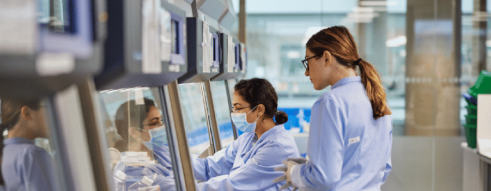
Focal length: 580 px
how far away is the blue face mask near column 243, row 121 from the camera in this shot
a. 2.3 m
b. 1.4 m
-> a
